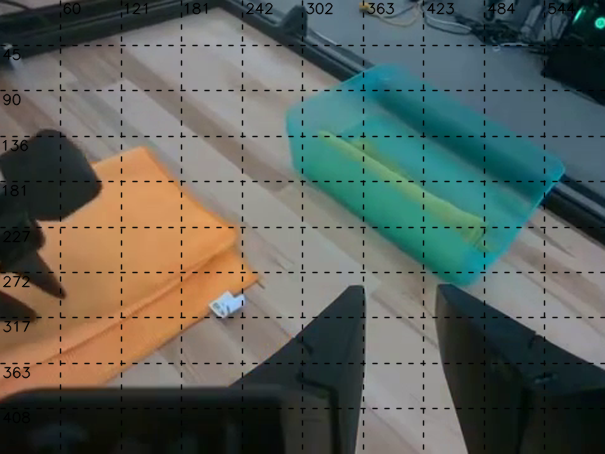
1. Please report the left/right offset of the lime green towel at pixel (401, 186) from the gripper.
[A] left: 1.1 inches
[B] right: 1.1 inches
[B]
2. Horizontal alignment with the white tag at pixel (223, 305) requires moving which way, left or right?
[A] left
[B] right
[A]
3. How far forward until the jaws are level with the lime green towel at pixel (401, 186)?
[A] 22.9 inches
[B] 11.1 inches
[B]
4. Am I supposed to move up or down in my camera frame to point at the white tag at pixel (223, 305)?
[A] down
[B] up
[A]
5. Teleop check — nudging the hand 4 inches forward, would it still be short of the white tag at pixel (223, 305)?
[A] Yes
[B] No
[A]
